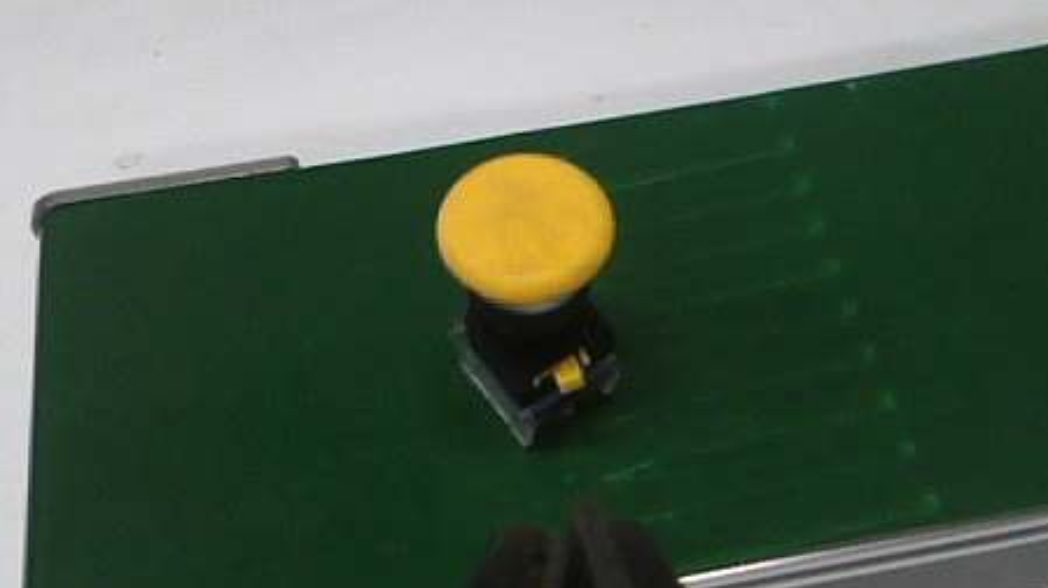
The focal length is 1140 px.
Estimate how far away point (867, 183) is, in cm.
33.9
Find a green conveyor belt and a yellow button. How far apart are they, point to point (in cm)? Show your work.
Green conveyor belt: pixel (976, 285), depth ≈ 32.1 cm
Yellow button: pixel (526, 225), depth ≈ 24.5 cm
Difference in the image plane ≈ 12.4 cm
Depth difference = 32.1 - 24.5 = 7.6 cm
Total distance = sqrt(difference in the image plane^2 + depth difference^2) = sqrt(12.4^2 + 7.6^2) = 14.5 cm
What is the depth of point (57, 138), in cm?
44.2
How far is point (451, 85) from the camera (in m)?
0.452
